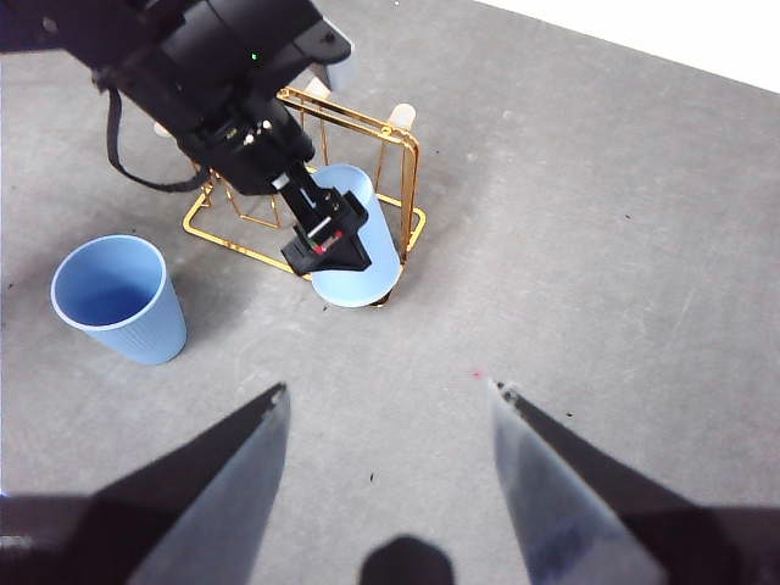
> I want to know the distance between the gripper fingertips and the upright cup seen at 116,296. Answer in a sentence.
The distance separating the upright cup seen at 116,296 from the fingertips is 42.5 cm.
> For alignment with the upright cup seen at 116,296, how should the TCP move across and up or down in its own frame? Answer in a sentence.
Aligning the claw with the upright cup seen at 116,296 in gripper coordinates takes 24.5 cm to the left and 10.6 cm down.
